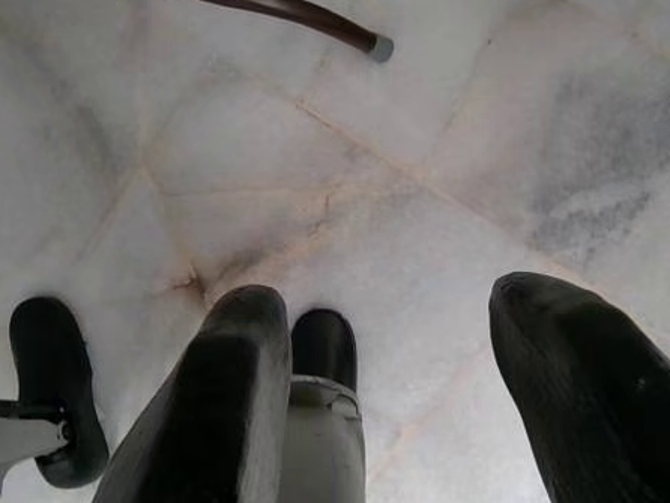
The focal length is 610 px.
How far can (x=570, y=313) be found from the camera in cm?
7.8

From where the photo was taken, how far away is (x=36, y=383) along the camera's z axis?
0.59 meters

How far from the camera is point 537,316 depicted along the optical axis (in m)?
0.08

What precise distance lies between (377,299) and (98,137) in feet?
1.13

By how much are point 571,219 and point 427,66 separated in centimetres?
22.1

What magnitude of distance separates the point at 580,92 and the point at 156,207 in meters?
0.47

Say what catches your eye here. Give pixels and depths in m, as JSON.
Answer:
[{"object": "pale marble floor tiles", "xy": [571, 107], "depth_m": 0.638}]

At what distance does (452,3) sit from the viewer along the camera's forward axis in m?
0.65

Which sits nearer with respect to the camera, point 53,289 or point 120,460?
point 120,460

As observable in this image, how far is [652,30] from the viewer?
2.104ft

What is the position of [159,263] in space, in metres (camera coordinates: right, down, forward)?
(-0.184, 0.013, 0.641)

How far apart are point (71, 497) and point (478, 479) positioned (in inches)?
16.52

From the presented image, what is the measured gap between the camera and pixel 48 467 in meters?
0.58

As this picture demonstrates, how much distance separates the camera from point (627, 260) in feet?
2.07

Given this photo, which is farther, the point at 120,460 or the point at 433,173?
the point at 433,173

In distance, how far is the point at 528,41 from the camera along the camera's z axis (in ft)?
2.11

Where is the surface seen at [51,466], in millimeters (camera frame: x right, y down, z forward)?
(-271, 206, 584)
